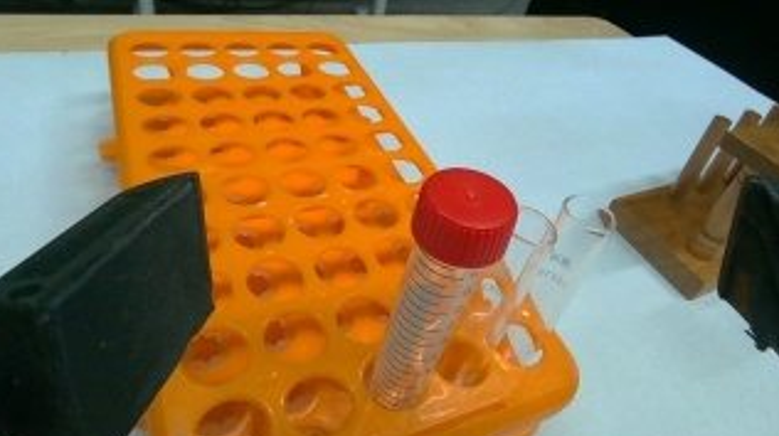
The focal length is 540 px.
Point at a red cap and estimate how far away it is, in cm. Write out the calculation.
Pixel: (462, 222)
Edges: (417, 202), (510, 234)
Apparent size = √((510 − 417)² + (234 − 202)²) = 98 px
Real size ≈ 1.9 cm
Distance = focal length × real size ÷ apparent size = 540 × 1.9 ÷ 98 = 10.5 cm
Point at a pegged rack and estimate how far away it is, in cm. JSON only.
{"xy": [674, 218], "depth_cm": 31.0}
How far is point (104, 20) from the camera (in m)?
0.407
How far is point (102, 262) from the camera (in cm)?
6.2
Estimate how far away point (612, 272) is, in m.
0.284
